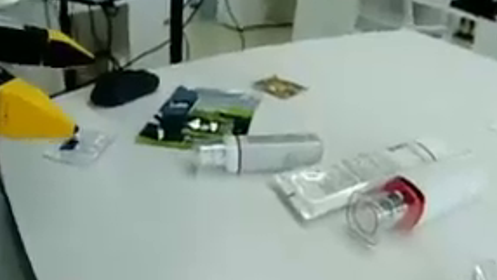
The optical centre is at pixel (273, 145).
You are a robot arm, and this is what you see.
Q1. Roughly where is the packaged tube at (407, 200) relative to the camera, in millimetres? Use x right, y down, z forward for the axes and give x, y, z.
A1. (89, 32, 277)

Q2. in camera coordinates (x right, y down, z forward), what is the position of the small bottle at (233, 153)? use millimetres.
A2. (-53, -5, 322)

